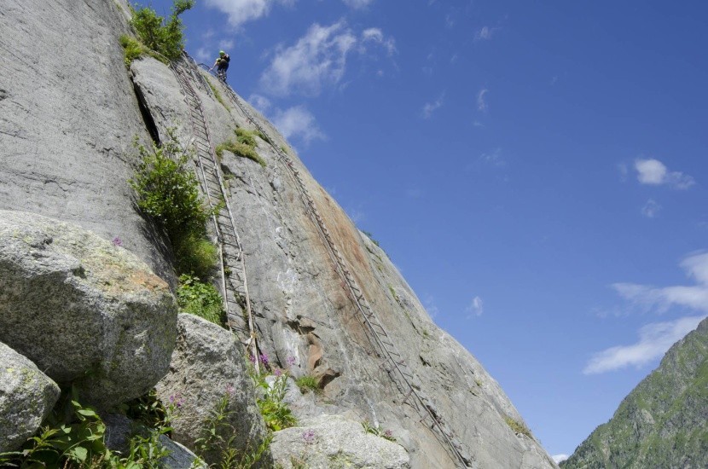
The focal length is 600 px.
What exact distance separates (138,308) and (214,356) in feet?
4.77

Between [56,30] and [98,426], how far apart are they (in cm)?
1406

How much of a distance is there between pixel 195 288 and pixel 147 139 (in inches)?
212

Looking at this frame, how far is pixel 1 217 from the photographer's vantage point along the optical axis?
18.0 ft

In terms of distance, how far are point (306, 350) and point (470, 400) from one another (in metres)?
6.77

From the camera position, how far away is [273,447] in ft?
27.3

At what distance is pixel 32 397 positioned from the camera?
4.75 m

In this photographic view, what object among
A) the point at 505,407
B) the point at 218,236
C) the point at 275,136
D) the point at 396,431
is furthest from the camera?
the point at 275,136

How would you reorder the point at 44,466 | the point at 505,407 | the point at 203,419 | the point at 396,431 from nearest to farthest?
1. the point at 44,466
2. the point at 203,419
3. the point at 396,431
4. the point at 505,407

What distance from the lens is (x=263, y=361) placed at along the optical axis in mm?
12141

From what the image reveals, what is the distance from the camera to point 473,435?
16641 mm

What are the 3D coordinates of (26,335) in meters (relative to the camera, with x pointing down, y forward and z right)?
(0.91, 5.41, -2.93)

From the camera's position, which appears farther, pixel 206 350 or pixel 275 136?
pixel 275 136

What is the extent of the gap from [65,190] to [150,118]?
6.95 m

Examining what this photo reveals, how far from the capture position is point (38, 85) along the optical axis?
13703 mm

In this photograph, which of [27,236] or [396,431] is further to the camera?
[396,431]

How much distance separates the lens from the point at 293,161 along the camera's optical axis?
953 inches

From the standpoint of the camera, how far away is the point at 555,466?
20594 mm

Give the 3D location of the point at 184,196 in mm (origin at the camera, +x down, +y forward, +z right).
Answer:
(-908, 14422, -4052)

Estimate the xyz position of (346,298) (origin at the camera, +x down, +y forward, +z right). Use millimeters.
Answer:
(1724, 16344, -197)

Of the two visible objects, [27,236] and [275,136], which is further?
[275,136]

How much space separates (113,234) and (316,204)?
9319mm

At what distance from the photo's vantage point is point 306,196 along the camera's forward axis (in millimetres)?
20047
